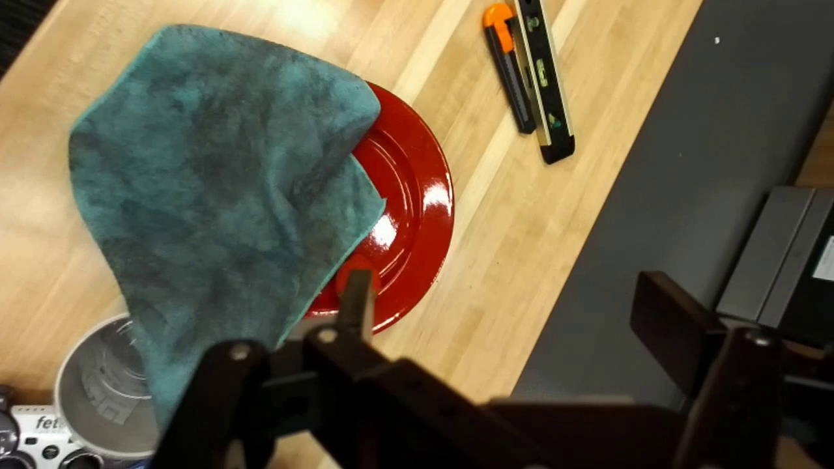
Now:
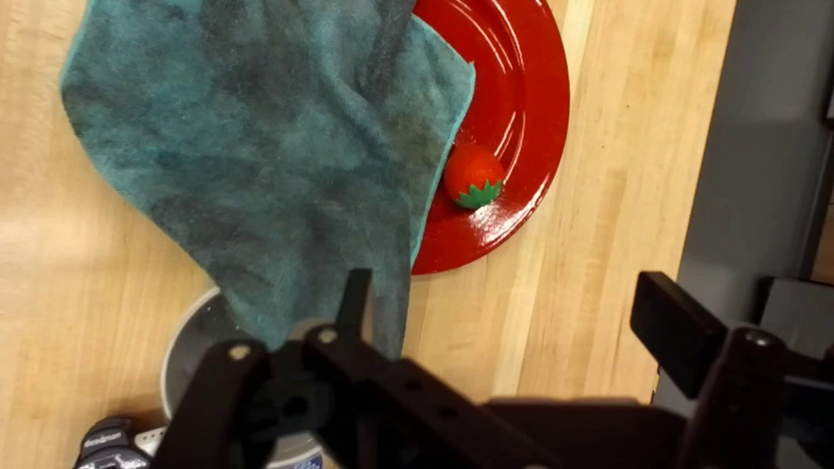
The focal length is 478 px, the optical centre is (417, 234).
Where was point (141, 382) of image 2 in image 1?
[34, 364]
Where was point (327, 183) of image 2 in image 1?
[241, 256]
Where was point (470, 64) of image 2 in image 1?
[383, 199]
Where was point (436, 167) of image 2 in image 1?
[334, 265]
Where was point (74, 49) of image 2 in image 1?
[93, 107]
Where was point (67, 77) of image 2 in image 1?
[79, 125]
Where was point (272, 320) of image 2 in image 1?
[157, 347]
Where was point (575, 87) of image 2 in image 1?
[459, 238]
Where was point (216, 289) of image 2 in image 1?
[127, 314]
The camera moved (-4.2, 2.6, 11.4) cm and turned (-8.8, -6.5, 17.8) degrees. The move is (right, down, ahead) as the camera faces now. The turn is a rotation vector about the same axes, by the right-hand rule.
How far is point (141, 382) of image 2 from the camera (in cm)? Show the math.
Same point in image 1: (34, 364)
Lens distortion: small
With the camera's turn undone = (34, 364) rotated by (8.8, 6.5, -17.8) degrees = (168, 372)
Disparity in x = 168 - 141 = 27 px
Pixels from centre = 168 - 417 = -249 px
Depth = (focal length * move right - pixels from centre * move ahead) / disparity = (478 * (-4.2) - (-249) * 11.4) / 27 = (-2007.6 - (-2838.6)) / 27 = 831 / 27 = 30.8 cm
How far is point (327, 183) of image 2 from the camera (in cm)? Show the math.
Same point in image 1: (241, 256)
Lens distortion: small
With the camera's turn undone = (241, 256) rotated by (8.8, 6.5, -17.8) degrees = (303, 227)
Disparity in y = 227 - 183 = 44 px
Pixels from centre = 227 - 234 = -7 px
Depth = (focal length * move down - pixels from centre * move ahead) / disparity = (478 * 2.6 - (-7) * 11.4) / 44 = (1242.8 - (-79.8)) / 44 = 1322.6 / 44 = 30.1 cm
